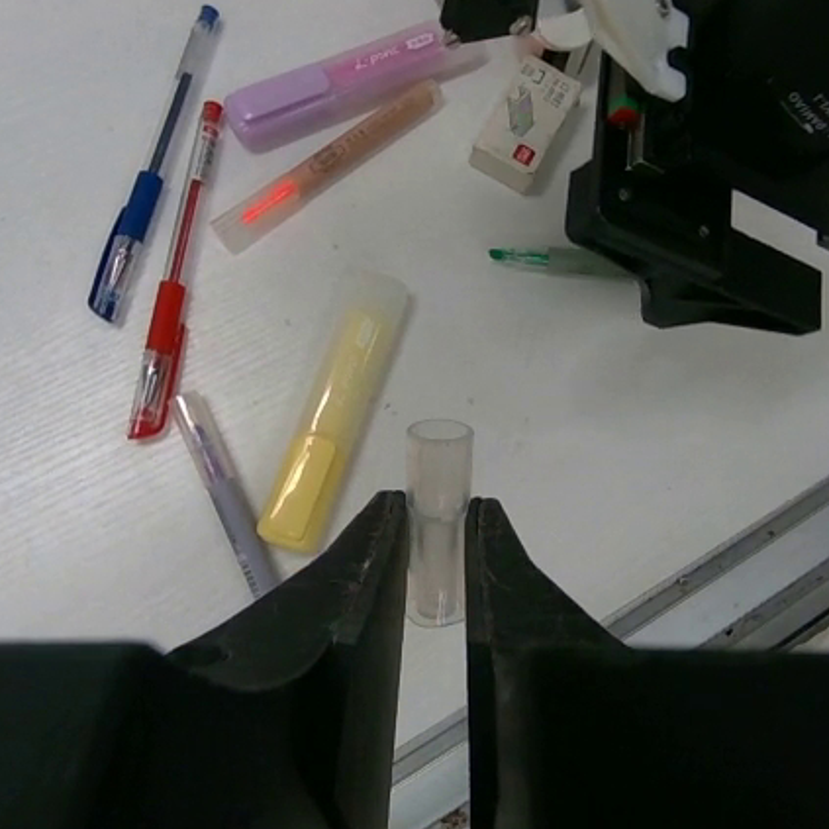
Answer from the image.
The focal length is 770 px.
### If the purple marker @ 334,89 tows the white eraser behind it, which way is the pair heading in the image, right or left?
left

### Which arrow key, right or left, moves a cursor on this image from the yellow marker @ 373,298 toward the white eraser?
right

